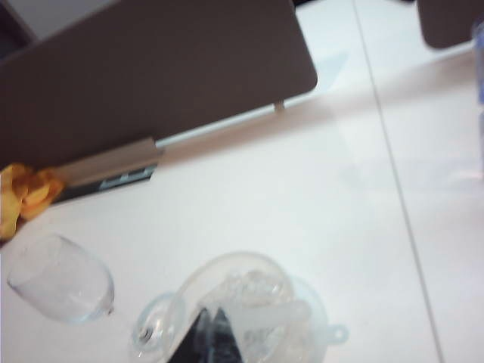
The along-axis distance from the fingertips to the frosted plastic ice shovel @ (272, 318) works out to 16.4 cm.
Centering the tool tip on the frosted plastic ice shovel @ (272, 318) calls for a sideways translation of 3.2 cm right.
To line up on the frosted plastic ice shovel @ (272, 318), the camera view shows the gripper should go down.
